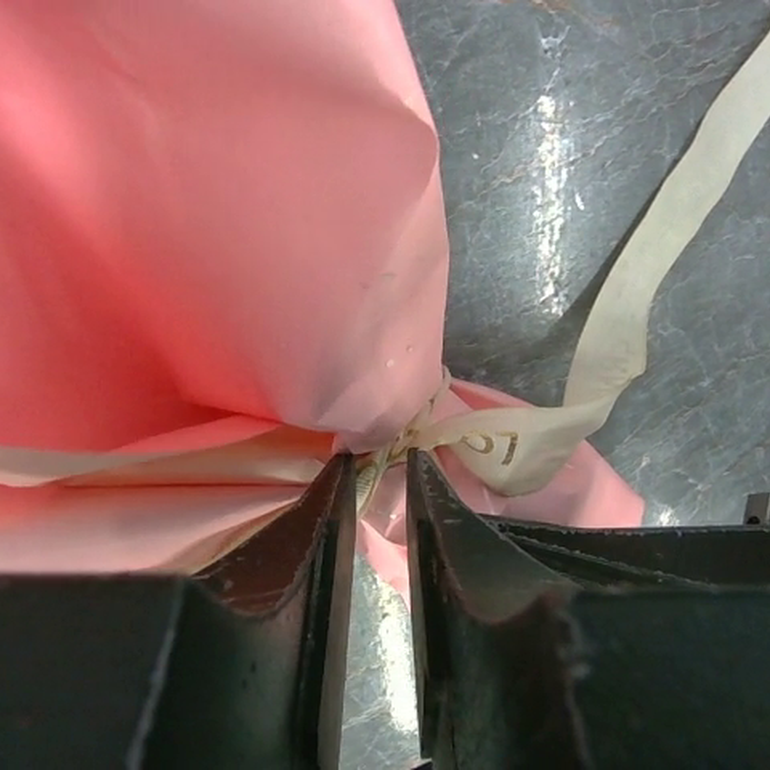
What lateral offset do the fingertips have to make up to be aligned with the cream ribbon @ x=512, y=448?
Right by 3.4 cm.
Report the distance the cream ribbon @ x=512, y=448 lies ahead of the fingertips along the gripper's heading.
1.0 cm.
